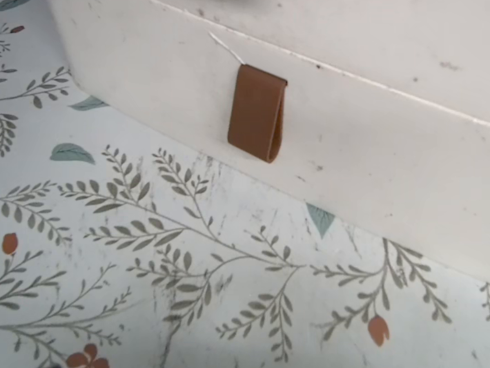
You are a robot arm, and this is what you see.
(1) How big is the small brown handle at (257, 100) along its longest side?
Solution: Approximately 3.5 centimeters.
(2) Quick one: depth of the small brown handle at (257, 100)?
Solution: Approximately 18.4 centimeters.
